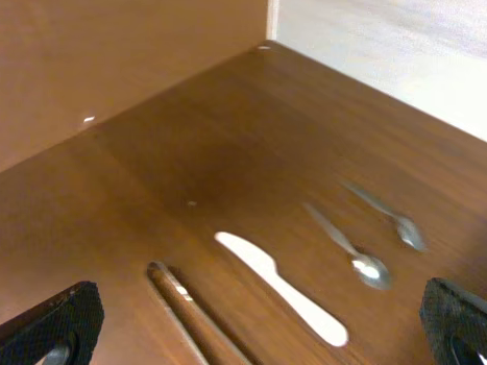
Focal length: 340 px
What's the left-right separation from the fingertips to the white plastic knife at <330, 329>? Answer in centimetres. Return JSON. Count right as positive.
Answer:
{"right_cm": 6.4}
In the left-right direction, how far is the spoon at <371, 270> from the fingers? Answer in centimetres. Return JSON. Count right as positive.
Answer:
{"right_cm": 11.7}
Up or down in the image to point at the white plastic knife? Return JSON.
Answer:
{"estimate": "down"}
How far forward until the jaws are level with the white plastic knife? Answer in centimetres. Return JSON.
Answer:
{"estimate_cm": 16.1}
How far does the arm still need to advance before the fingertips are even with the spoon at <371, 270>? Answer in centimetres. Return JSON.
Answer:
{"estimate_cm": 21.8}
